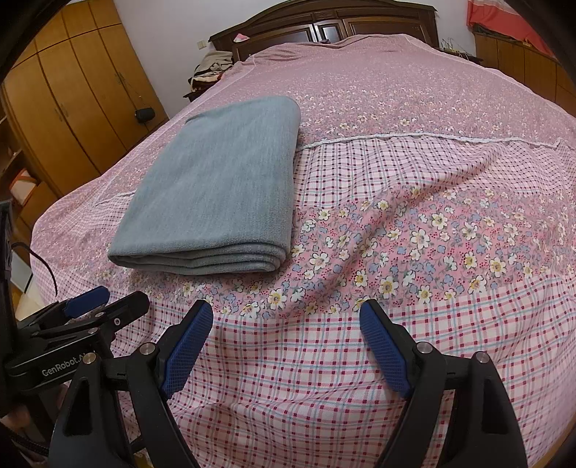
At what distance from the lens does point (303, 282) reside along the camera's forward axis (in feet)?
0.402

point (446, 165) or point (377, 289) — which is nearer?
point (377, 289)

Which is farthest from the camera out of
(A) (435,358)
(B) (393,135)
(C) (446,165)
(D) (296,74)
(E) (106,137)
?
(E) (106,137)

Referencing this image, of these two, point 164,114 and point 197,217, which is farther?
point 164,114

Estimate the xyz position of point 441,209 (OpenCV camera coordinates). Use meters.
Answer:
(0.100, -0.017, 0.122)

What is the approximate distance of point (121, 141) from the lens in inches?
61.38

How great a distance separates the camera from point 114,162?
4.956 ft

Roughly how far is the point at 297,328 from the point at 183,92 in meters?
2.715

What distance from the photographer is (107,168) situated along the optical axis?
1.445 m

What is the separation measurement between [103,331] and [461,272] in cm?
20.3

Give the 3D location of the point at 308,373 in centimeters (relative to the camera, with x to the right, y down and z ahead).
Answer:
(1.1, 7.2, 10.1)

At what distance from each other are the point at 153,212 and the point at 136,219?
0.73 inches

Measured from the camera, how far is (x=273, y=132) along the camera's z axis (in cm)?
17.5

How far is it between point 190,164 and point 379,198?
0.495ft

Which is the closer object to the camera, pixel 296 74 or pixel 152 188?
pixel 152 188

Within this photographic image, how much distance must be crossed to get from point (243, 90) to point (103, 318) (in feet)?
2.403

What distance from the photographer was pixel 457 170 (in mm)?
129

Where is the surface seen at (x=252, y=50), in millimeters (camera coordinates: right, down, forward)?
(-311, -1642, 1507)

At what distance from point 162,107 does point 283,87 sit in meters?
2.435

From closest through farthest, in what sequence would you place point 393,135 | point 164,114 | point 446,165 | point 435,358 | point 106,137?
1. point 435,358
2. point 446,165
3. point 393,135
4. point 106,137
5. point 164,114

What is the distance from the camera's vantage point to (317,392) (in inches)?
3.67

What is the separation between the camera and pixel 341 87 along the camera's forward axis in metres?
0.347

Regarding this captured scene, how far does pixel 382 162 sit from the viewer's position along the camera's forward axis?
0.168 metres
